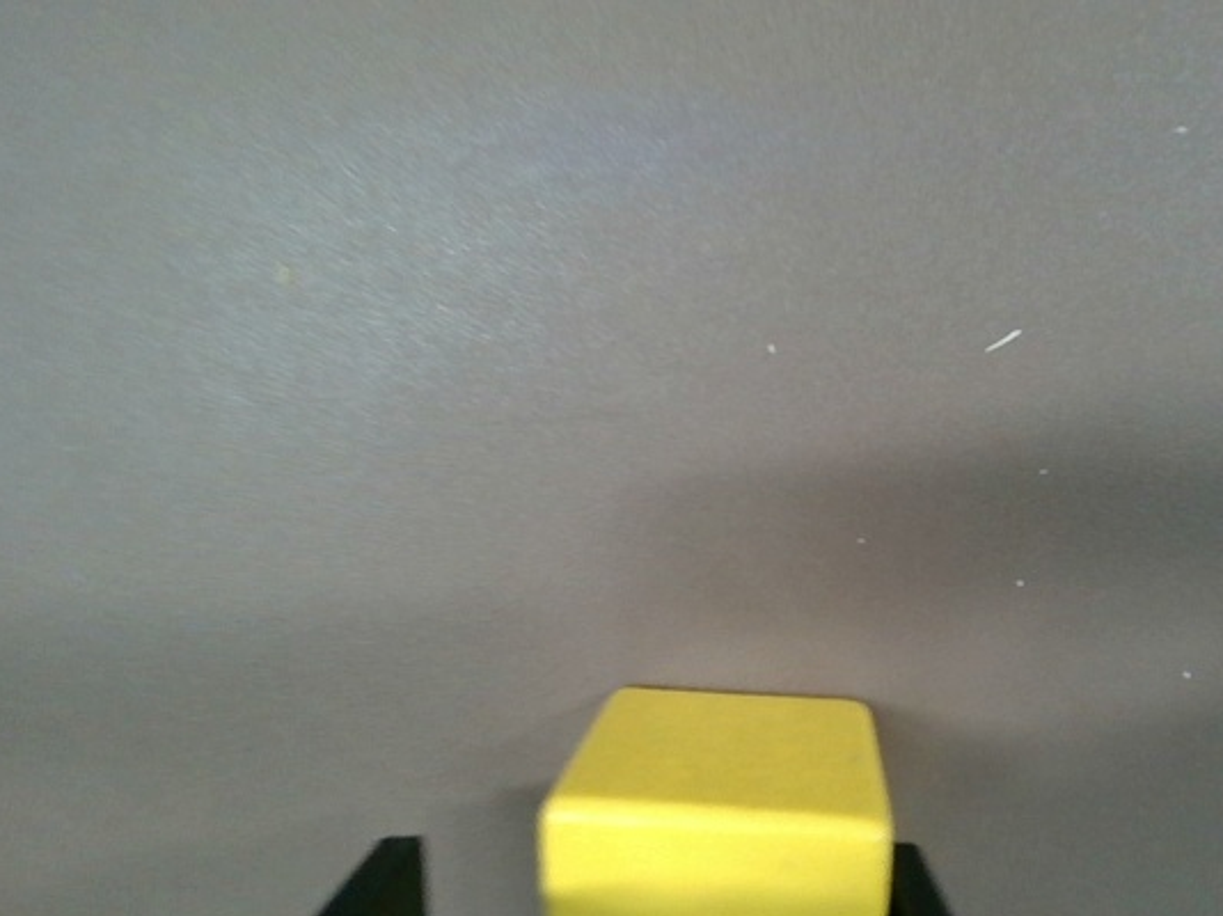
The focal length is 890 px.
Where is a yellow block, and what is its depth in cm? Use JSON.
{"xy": [717, 836], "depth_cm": 11.6}
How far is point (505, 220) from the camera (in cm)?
15.9
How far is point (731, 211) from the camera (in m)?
0.15
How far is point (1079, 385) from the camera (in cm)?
15.3
